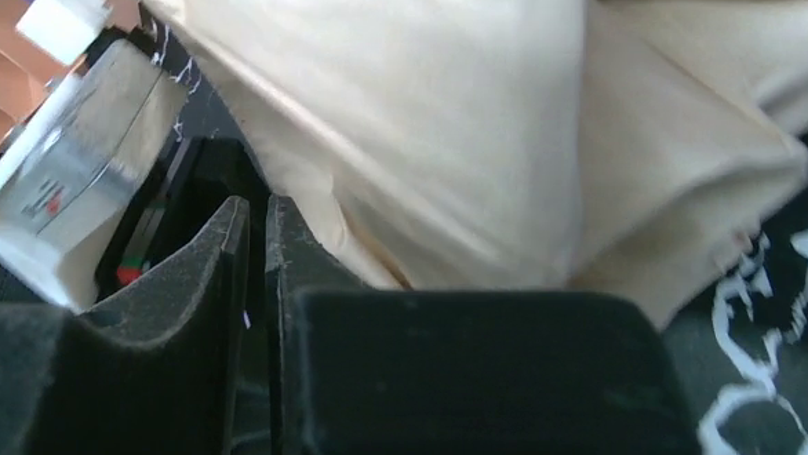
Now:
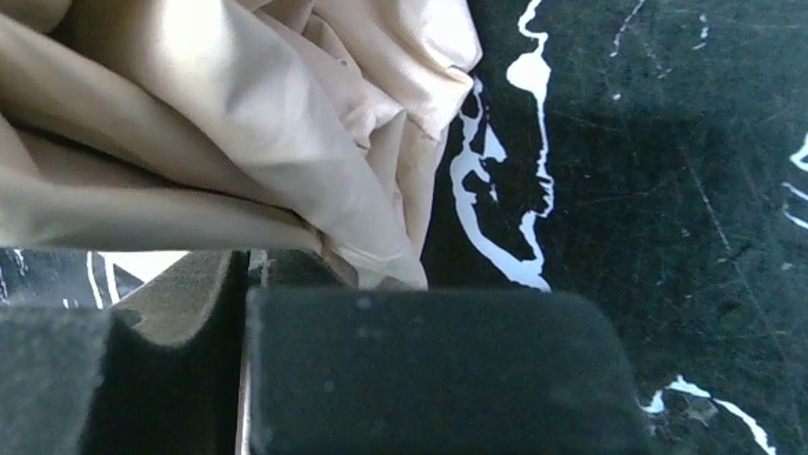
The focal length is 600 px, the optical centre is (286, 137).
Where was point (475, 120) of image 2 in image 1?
[753, 263]
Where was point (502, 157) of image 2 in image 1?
[768, 294]
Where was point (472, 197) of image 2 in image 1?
[730, 312]
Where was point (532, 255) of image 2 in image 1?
[769, 363]
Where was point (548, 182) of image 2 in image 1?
[801, 320]
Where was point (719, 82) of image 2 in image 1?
out of view
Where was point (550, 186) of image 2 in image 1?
[803, 324]
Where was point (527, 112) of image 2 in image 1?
[800, 270]
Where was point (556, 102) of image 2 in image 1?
out of view
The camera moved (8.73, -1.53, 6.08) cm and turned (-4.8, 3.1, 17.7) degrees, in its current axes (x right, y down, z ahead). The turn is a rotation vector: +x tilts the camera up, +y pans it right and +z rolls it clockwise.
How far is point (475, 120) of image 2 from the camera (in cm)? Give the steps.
Match in image 1: (753, 263)
Lens distortion: small
Without the rotation = (753, 263) rotated by (4.8, -3.1, -17.7) degrees = (709, 72)
Shift in x = 709 - 475 = 234 px
Pixels from centre = 709 - 286 = 423 px
Depth = (focal length * move right - pixels from centre * move ahead) / shift = (600 * 8.73 - 423 * 6.08) / 234 = (5238 - 2571.84) / 234 = 2666.16 / 234 = 11.4 cm
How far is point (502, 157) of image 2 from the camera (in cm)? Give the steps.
Match in image 1: (768, 294)
Lens distortion: too large to triangulate
Depth: about 10.8 cm
